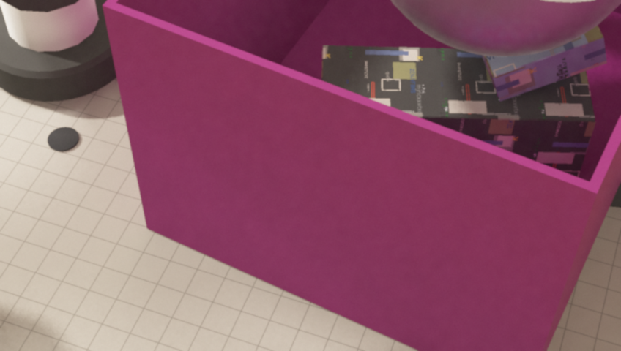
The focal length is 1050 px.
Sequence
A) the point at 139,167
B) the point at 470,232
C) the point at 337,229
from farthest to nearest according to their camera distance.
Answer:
the point at 139,167
the point at 337,229
the point at 470,232

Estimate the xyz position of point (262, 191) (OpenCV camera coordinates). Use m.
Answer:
(-0.031, 0.011, 0.671)

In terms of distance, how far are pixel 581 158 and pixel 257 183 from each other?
269mm

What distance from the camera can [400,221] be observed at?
622 millimetres

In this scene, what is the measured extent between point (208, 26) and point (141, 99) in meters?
0.10

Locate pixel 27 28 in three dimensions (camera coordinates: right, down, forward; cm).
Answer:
(-22.6, -11.8, 83.6)

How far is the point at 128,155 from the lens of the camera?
32.67 inches

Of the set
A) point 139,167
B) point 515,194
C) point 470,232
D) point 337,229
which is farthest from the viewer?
point 139,167

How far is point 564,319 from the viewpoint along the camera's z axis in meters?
0.73

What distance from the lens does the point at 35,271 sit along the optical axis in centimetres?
75.9

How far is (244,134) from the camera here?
25.05 inches

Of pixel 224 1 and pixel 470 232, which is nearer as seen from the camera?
pixel 470 232

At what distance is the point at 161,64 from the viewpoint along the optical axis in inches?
24.65

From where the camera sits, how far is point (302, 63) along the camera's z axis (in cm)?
89.0

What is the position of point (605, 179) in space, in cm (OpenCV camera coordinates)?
(15.8, 0.2, 55.8)

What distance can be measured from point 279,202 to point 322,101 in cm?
11.3

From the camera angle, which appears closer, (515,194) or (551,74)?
(515,194)

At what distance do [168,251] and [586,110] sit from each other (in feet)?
1.06

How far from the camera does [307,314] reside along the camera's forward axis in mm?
737

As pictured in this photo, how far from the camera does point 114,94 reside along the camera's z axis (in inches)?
34.32

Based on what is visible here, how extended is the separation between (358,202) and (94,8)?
35.1cm

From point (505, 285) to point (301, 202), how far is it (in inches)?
5.37

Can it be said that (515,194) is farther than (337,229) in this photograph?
No
